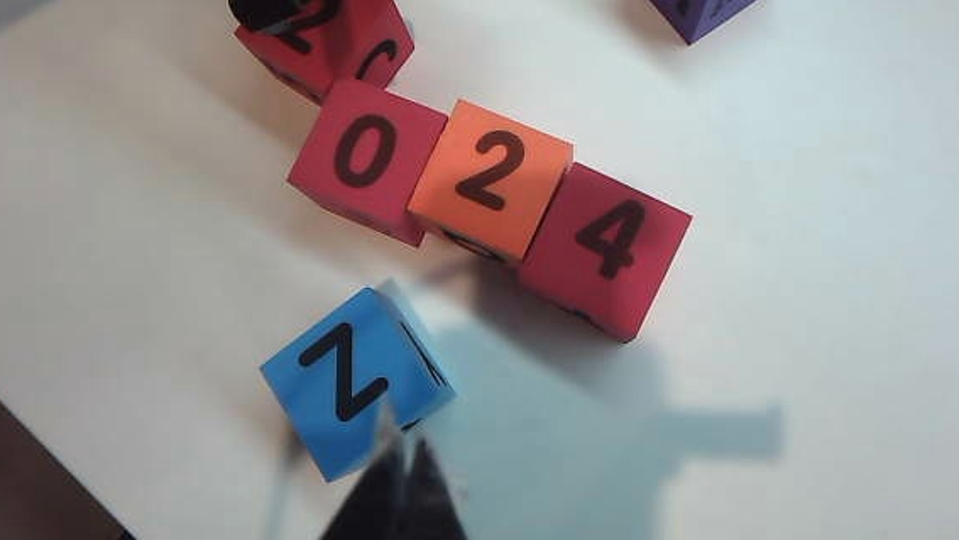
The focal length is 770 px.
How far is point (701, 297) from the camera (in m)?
0.330
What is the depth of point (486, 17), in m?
0.377
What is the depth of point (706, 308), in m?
0.329
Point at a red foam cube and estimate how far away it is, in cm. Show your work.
Pixel: (606, 244)
Edges: (574, 310), (633, 188)
Size in pixels = √((633 − 574)² + (310 − 188)²) = 136 px
Real size ≈ 5.2 cm
Distance = focal length × real size / size in pixels = 770 × 5.2 / 136 = 29.4 cm
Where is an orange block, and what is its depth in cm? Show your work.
Pixel: (493, 173)
Edges: (461, 243), (518, 122)
Size in pixels = √((518 − 461)² + (243 − 122)²) = 134 px
Real size ≈ 5.3 cm
Distance = focal length × real size / size in pixels = 770 × 5.3 / 134 = 30.5 cm
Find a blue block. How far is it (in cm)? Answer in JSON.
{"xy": [361, 359], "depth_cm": 28.7}
